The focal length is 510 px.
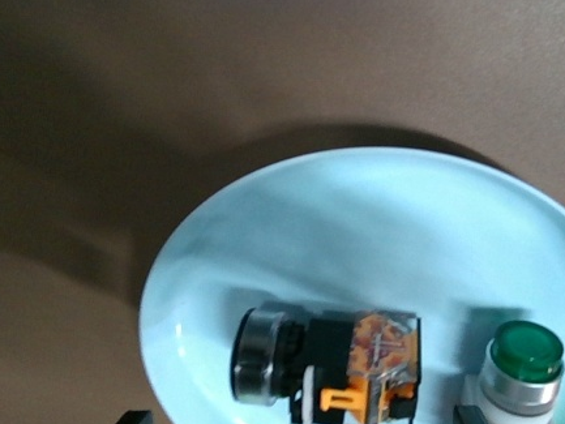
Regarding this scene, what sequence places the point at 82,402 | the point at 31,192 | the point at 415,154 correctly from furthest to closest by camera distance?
1. the point at 82,402
2. the point at 31,192
3. the point at 415,154

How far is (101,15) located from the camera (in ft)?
0.530

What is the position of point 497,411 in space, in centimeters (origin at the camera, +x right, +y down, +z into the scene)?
(7.6, 7.0, 16.8)

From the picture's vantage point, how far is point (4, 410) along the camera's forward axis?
264mm

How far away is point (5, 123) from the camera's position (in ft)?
0.612

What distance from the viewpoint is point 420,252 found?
0.570ft

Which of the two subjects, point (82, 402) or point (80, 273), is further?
point (82, 402)

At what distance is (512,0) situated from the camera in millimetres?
135

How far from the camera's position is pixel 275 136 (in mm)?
168

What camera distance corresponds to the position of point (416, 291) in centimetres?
18.2

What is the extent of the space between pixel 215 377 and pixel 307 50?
142 mm

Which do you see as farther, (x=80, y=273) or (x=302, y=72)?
(x=80, y=273)

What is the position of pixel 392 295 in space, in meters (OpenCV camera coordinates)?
(0.041, 0.031, 0.185)

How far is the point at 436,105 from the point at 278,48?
51 millimetres

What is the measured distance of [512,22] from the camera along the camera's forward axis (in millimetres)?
137

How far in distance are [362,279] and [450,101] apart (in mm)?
71

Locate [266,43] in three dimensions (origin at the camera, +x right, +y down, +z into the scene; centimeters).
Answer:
(-0.4, -5.0, 15.5)

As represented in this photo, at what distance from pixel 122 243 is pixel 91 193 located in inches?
0.86

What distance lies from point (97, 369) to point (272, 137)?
143mm

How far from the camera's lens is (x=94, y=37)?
0.165 metres

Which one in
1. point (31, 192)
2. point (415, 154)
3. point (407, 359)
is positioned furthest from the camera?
point (31, 192)

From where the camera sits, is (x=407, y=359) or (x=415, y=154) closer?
(x=415, y=154)

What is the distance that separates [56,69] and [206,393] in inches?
5.52
